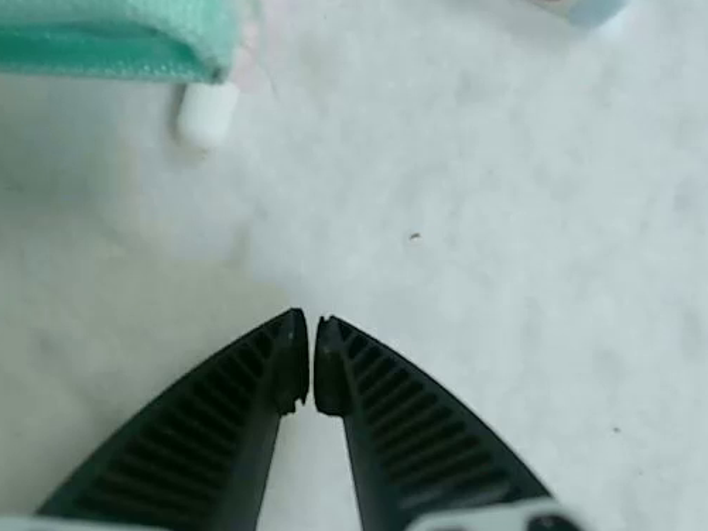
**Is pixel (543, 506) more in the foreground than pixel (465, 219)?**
yep

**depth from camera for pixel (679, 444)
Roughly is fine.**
roughly 18 cm

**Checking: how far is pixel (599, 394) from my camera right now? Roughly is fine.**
roughly 18 cm

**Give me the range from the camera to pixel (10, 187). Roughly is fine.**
roughly 16 cm

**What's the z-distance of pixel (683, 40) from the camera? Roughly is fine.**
roughly 19 cm

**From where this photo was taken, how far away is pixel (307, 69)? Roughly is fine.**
roughly 18 cm

